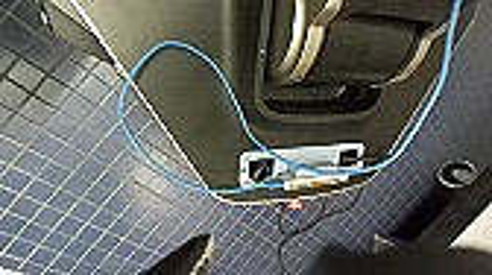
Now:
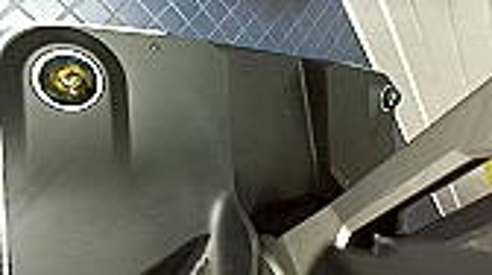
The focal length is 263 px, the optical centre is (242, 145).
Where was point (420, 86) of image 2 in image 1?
out of view
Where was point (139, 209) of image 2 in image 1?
out of view
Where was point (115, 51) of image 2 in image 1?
out of view
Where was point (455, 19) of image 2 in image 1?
out of view
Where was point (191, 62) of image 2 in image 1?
out of view
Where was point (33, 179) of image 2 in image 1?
out of view
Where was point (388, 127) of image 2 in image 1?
out of view
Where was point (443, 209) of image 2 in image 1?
out of view
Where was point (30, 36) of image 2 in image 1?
out of view
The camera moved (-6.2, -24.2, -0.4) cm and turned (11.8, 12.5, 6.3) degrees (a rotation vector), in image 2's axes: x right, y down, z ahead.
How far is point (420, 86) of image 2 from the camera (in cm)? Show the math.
In image 1: out of view, so can't triangulate
Estimated depth ≈ 98.9 cm
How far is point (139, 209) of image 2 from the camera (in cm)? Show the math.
In image 1: out of view, so can't triangulate
Estimated depth ≈ 26.7 cm
